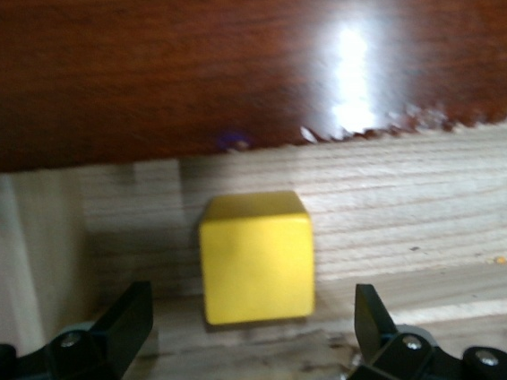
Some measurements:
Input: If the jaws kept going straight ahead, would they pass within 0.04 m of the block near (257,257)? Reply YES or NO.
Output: YES
